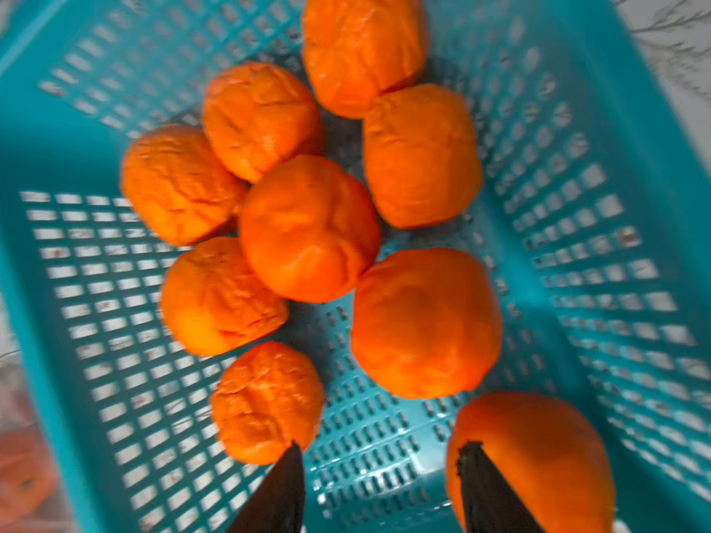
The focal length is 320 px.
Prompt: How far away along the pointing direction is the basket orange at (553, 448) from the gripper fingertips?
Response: roughly 2.8cm

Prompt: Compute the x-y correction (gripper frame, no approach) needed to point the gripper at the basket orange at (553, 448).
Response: right 6.8cm; down 2.9cm

